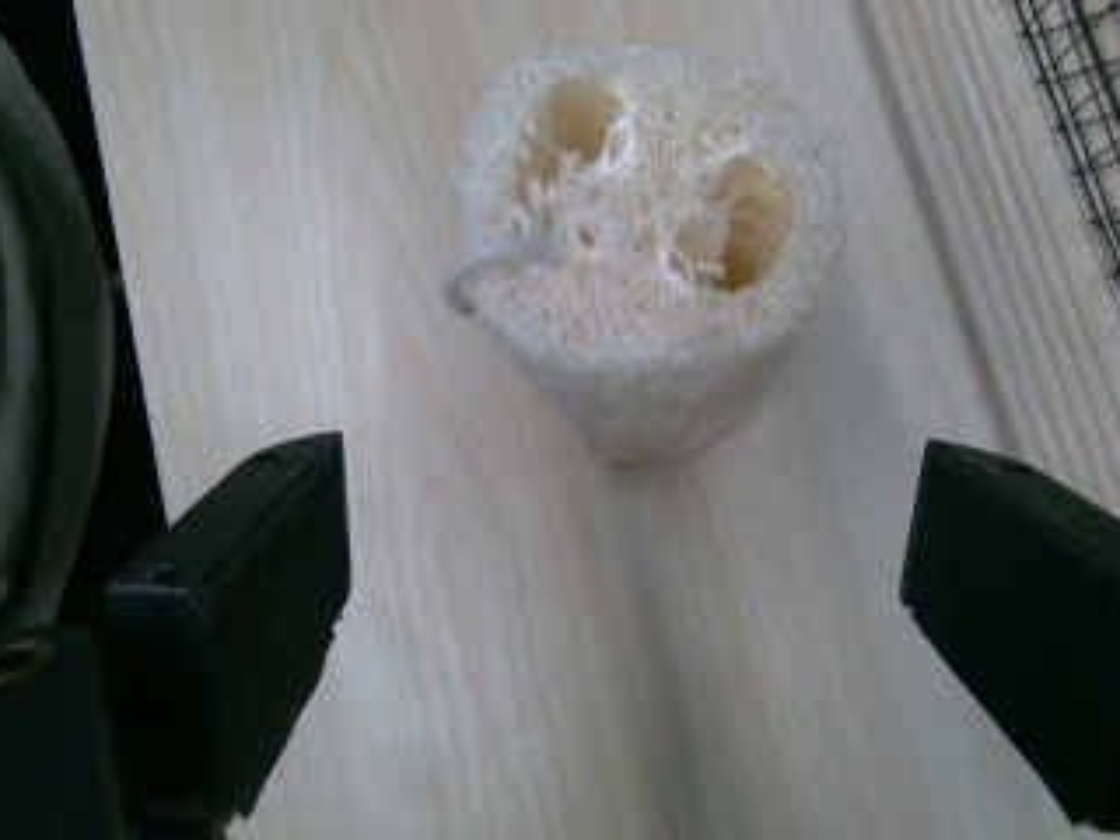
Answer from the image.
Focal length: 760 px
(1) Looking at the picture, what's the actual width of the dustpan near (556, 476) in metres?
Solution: I don't see the dustpan anywhere in the frame.
(2) How wide is the loofah near (645, 246) where the fingers would close on it in metres?
Solution: Probably around 0.059 meters.
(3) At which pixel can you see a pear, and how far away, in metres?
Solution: No pear in view, so I can't say.
